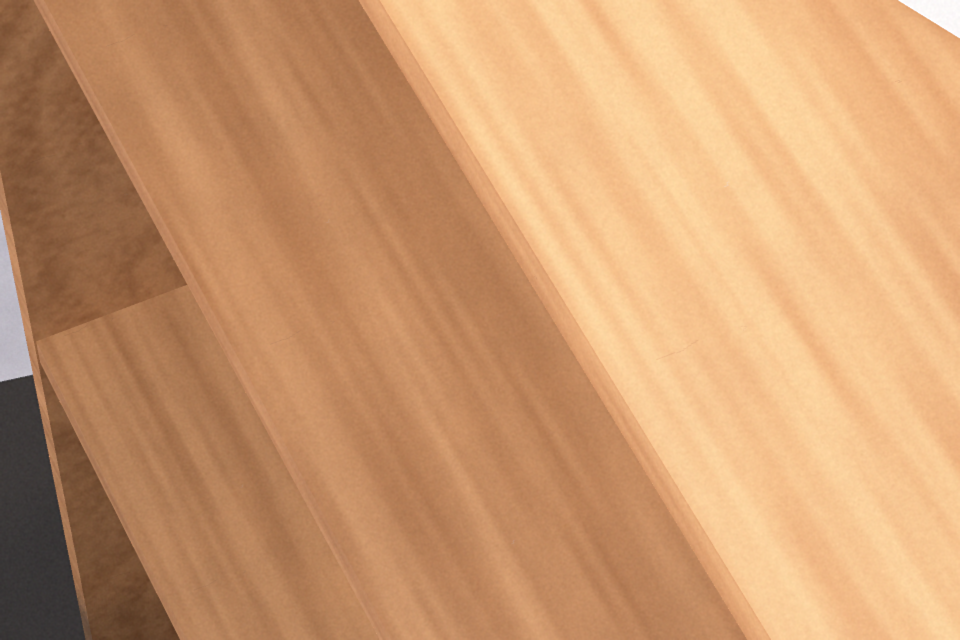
Q: Say which is nearer to the lens: point (227, 448) or point (109, 20).
A: point (109, 20)
Q: what is distance of point (101, 592) to the camera
(in cm) Leave out the unit.
A: 103
Q: Does point (931, 66) fall at a range of less than 80 cm from the camera?
A: Yes
